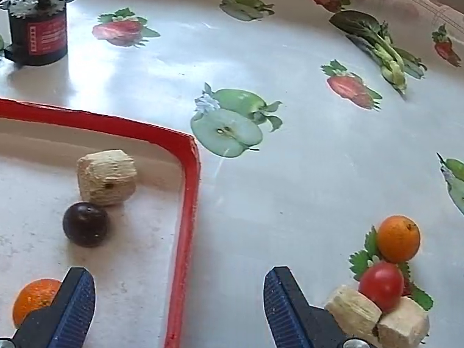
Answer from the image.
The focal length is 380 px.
**How wide is the small beige chunk seen at column 107, row 175, for grasping purposes? (Unit: centimetres) Tell me briefly.**
I'd estimate 3.6 cm.

**Okay, the orange seen at column 398, row 236 versus the red label: which one's closer to the camera? Tell me briefly.**
Pretty sure it's the orange.

